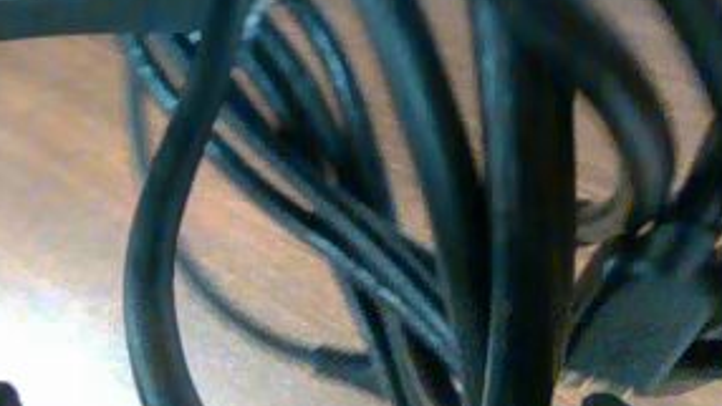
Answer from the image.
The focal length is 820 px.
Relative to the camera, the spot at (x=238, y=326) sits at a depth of 482 millimeters.
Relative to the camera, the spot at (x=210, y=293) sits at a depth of 499 millimeters.
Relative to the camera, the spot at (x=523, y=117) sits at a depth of 86 millimeters.
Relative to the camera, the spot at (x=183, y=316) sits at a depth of 499 millimeters.
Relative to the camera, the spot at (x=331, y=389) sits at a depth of 442 millimeters.
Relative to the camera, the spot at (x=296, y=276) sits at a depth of 483 millimeters.
